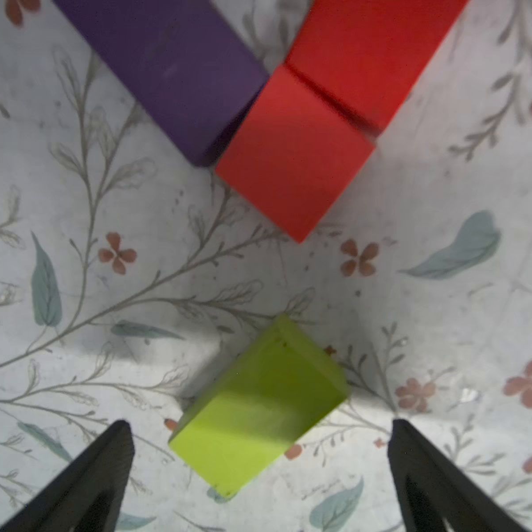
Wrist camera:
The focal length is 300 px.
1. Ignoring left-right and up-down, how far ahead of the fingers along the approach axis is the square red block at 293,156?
About 0.6 inches, forward only.
